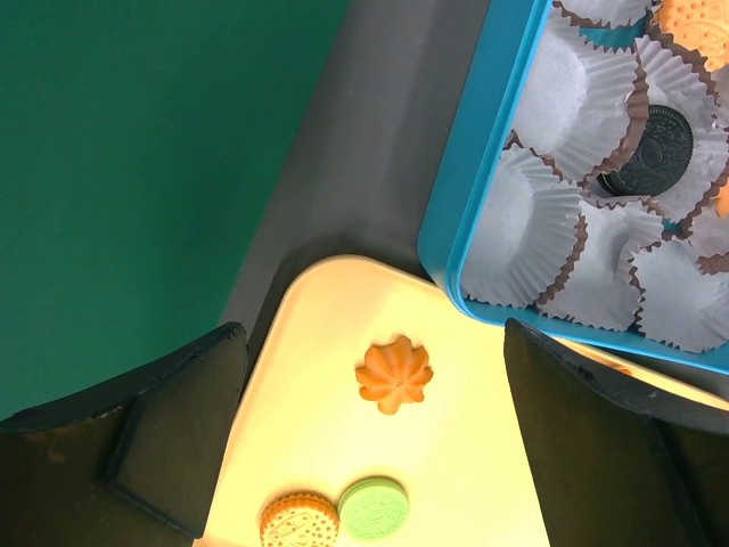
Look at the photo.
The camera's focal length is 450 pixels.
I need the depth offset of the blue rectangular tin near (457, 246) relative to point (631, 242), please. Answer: Roughly -4.8 centimetres.
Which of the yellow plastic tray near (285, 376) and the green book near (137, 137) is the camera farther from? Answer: The yellow plastic tray, it's more distant.
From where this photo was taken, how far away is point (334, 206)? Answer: Point (334, 206) sits about 22.0 centimetres away.
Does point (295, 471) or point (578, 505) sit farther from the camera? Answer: Point (295, 471) is more distant.
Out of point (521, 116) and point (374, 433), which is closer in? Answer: Point (521, 116) is closer to the camera.
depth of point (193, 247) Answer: Approximately 19.8 centimetres.
